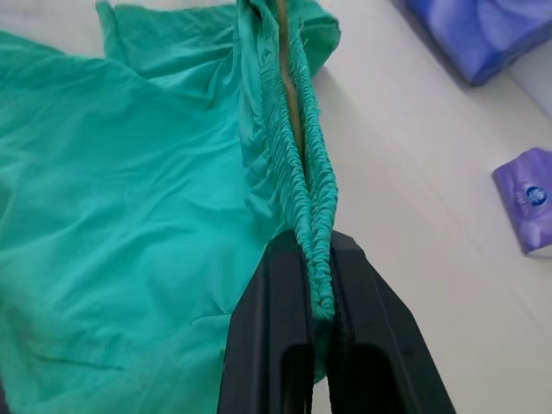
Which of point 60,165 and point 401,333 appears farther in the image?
point 60,165

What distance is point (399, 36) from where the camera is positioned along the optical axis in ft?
1.698

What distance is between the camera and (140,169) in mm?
266

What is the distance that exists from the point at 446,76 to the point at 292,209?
539 mm

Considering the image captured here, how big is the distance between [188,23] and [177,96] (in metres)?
0.088

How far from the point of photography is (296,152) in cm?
10.1

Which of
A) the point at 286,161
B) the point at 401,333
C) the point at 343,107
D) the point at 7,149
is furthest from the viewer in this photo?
the point at 343,107

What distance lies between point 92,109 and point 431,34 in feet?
1.722

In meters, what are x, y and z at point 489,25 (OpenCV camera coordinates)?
(0.307, -0.261, 0.496)

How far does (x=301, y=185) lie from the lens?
9.1cm

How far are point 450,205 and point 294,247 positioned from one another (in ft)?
1.230

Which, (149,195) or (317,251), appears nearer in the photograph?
(317,251)

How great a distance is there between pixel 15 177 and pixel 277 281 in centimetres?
24.3

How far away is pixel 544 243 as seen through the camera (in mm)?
406

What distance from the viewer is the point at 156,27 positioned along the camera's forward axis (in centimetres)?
31.5

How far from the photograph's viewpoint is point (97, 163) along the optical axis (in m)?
0.256

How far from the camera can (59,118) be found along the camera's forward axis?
0.845ft

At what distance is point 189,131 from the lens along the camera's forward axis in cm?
29.6

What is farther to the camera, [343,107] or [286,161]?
[343,107]

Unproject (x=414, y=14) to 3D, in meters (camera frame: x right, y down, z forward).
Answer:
(0.227, -0.315, 0.563)

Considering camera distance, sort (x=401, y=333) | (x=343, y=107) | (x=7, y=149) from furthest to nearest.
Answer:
(x=343, y=107), (x=7, y=149), (x=401, y=333)

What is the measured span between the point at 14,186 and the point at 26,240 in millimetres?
40

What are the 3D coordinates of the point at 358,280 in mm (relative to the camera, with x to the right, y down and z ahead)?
(16, 14, 67)
